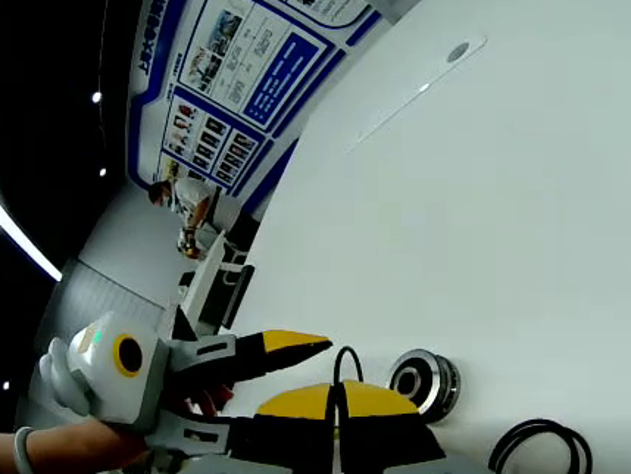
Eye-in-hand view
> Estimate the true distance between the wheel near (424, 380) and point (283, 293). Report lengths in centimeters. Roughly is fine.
33
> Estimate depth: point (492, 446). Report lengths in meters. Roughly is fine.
0.10
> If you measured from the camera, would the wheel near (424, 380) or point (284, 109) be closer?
wheel near (424, 380)
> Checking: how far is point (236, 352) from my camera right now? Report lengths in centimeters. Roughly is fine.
21
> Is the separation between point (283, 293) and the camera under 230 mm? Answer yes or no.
no
